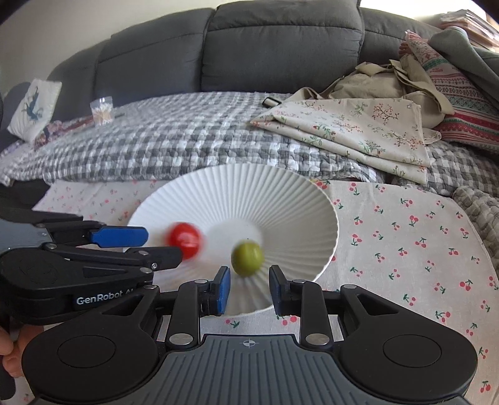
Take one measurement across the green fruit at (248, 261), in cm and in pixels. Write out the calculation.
Real span ≈ 2.9 cm
Endpoints: (237, 245), (256, 271)
Span in the image = √((256 - 237)² + (271 - 245)²) = 32 px
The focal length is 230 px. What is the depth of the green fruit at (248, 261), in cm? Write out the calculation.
Depth = focal length × real span / span in the image = 230 × 2.9 / 32 = 20.8 cm
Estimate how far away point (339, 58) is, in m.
0.599
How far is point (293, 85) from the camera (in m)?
0.670
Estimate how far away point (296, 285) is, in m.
0.099
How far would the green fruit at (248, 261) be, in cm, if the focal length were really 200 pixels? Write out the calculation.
Depth = focal length × real span / span in the image = 200 × 2.9 / 32 = 18.1 cm
